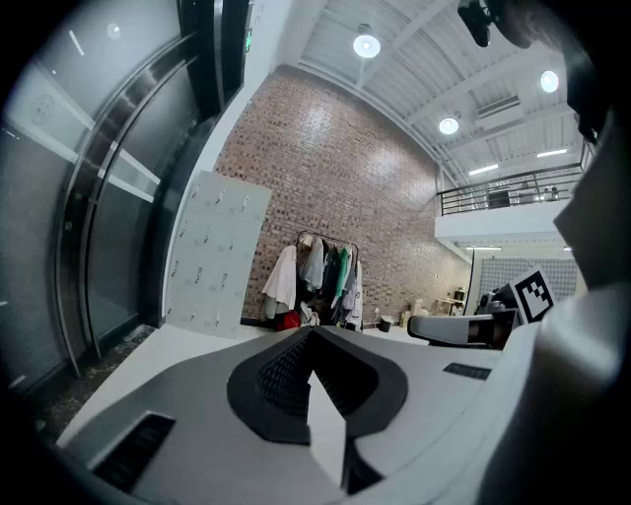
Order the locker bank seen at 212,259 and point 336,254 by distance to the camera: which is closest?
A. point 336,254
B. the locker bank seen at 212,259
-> B.
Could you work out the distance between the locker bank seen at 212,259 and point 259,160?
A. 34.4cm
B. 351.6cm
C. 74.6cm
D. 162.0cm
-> D.
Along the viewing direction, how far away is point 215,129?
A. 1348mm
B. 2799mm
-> A.
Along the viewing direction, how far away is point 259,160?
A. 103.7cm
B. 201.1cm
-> B.
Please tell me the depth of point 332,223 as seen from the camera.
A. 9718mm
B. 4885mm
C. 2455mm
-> C.
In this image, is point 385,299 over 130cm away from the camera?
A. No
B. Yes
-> B.
